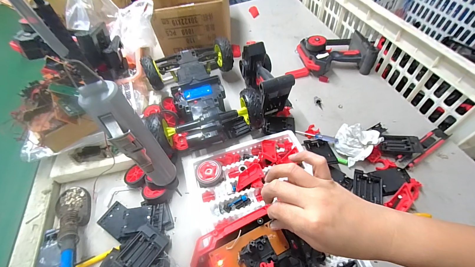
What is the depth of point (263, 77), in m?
0.528
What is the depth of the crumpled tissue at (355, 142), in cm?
48.2
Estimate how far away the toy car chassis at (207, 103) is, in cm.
55.5
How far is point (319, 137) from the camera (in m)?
0.516
